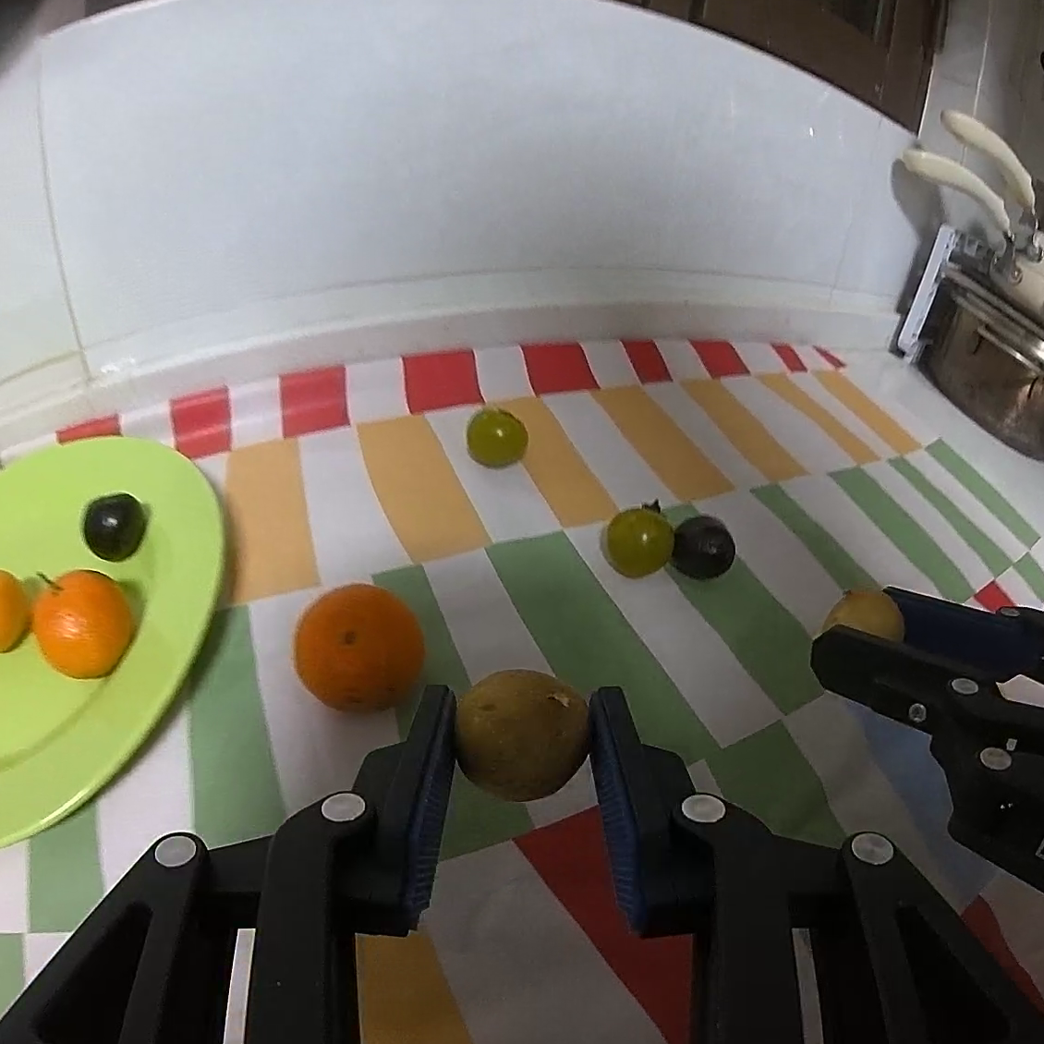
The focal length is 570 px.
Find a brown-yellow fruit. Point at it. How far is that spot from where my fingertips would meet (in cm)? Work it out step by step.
Where the fingertips would meet: pixel (520, 706), depth ~ 13.1 cm
Brown-yellow fruit: pixel (523, 733), depth ~ 10.2 cm
Forward = object depth - fingertip depth = 10.2 - 13.1 = -2.9 cm
Right of the fingertips ~ 0.1 cm
Down from the fingertips ~ -0.2 cm
Total distance = sqrt(forward**2 + right**2 + down**2) = sqrt((-2.9)**2 + 0.1**2 + (-0.2)**2) = 2.9 cm
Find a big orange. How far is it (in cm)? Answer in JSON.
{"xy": [358, 645], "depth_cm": 15.8}
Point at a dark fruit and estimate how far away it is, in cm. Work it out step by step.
Position in the image: (703, 547)
Edge pixels: (701, 580), (709, 516)
Apparent size = sqrt((709 - 701)**2 + (580 - 516)**2) = 64 px
Real size ~ 2.6 cm
Depth = focal length * real size / apparent size = 570 * 2.6 / 64 = 23.2 cm
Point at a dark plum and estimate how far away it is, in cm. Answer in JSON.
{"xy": [113, 525], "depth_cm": 18.9}
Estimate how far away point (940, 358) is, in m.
0.444
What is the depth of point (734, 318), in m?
0.388
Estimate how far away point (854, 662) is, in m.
0.130
